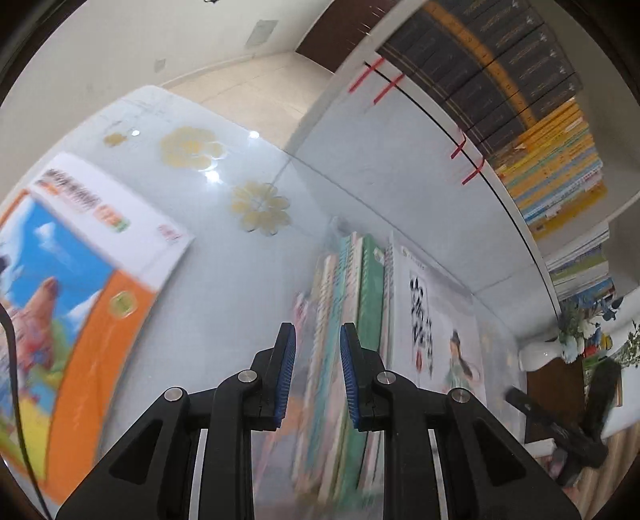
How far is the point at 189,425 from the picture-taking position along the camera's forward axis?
0.061 metres

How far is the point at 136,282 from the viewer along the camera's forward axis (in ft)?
0.476

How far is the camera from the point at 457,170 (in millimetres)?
283

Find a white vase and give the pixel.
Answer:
[536,356]

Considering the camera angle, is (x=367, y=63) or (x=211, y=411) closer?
(x=211, y=411)

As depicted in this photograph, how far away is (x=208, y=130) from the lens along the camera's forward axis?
265mm

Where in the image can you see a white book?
[440,320]

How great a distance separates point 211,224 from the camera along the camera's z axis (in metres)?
0.215

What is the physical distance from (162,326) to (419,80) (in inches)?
14.24

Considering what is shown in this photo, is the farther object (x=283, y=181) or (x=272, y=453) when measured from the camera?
(x=283, y=181)

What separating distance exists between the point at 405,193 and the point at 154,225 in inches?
12.63

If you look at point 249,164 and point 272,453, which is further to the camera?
point 249,164

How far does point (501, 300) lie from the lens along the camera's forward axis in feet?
1.574

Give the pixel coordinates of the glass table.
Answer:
[240, 280]

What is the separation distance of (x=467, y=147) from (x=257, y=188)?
274 millimetres

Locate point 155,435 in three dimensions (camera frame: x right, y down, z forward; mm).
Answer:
(-53, 55, 53)

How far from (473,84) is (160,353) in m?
0.421

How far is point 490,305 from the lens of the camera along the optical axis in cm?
50.1

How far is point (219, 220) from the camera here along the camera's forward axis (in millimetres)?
222

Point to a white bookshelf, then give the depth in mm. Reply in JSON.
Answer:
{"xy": [410, 167], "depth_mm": 299}

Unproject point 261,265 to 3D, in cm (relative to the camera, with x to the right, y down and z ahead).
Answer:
(-5.3, -0.2, 22.6)
